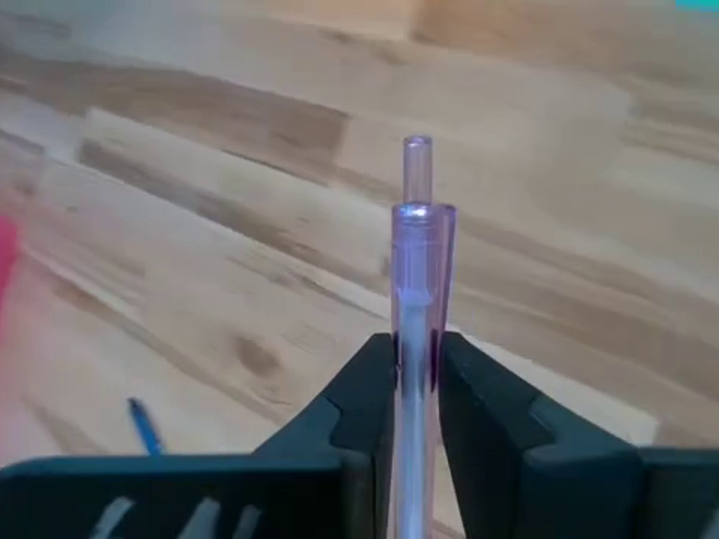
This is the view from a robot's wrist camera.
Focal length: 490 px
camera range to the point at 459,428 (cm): 8
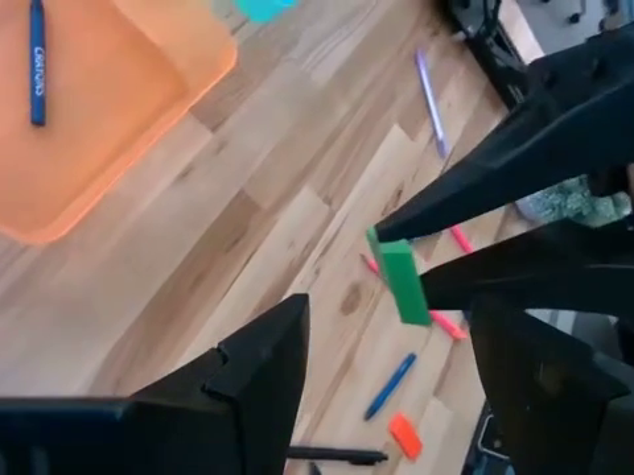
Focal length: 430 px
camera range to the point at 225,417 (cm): 5
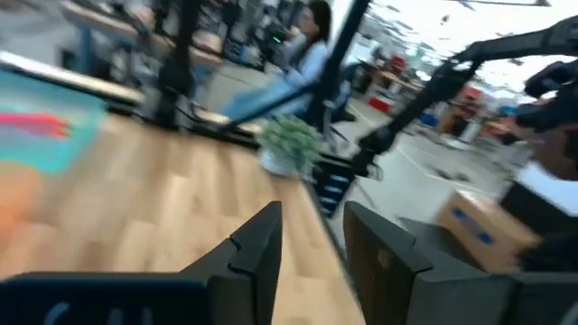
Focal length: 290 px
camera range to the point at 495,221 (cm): 268
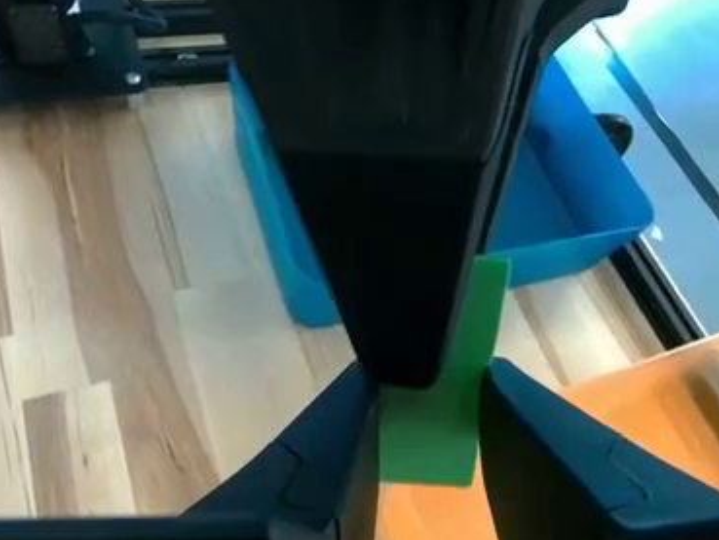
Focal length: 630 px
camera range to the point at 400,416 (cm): 10
